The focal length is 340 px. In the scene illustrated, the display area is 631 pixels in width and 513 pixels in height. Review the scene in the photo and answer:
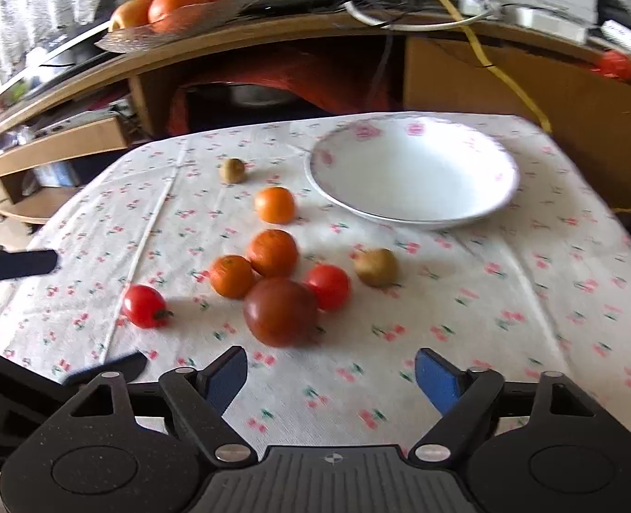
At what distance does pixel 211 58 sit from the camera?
501mm

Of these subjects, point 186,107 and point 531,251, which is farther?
point 186,107

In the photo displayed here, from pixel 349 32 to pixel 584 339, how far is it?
39.0 cm

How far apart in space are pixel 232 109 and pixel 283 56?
119mm

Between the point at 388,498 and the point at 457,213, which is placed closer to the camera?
the point at 388,498

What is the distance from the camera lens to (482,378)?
80 mm

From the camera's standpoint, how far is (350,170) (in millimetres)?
295

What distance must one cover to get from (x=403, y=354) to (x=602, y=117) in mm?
431

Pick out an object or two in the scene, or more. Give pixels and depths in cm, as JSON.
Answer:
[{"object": "tangerine", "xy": [231, 276], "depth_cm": 20.8}]

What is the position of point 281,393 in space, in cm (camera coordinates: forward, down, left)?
(16.9, 7.2, 1.9)

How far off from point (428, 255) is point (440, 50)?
274 mm

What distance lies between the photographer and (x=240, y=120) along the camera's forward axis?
48.6cm

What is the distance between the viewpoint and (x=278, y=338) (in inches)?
6.78

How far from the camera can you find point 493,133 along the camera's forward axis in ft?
1.088

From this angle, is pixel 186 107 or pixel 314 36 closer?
pixel 314 36

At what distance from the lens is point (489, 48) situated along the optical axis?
307mm

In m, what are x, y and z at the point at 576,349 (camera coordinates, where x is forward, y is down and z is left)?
(0.154, 0.054, -0.155)

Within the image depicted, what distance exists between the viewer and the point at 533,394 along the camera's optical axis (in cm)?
6.7
